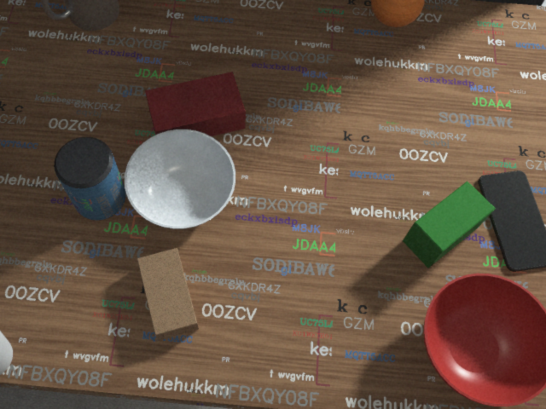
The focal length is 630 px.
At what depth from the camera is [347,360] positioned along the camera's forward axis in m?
0.814

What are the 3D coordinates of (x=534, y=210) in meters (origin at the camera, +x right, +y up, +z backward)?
(0.368, -0.009, -0.906)

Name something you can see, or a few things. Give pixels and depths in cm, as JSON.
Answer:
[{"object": "bowl", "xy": [490, 340], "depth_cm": 83.0}, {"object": "box", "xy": [167, 294], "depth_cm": 80.3}, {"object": "phone", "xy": [517, 221], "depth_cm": 89.8}]

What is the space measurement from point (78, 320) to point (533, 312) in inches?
22.73

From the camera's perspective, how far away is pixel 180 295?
0.803 meters

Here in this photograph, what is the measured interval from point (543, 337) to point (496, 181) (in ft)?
0.778

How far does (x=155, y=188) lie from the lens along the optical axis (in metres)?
0.894

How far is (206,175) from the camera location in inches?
35.67

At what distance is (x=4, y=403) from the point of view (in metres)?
1.390

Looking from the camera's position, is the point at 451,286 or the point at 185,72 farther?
the point at 185,72

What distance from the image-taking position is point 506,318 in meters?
0.830

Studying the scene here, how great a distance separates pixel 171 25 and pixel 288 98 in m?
0.231

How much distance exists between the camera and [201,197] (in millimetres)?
893

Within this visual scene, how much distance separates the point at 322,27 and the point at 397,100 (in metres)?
0.176

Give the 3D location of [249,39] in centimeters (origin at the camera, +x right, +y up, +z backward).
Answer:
(-3.8, 26.5, -101.7)

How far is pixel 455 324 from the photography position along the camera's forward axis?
83.5 cm

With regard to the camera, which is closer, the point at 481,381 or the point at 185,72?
the point at 481,381
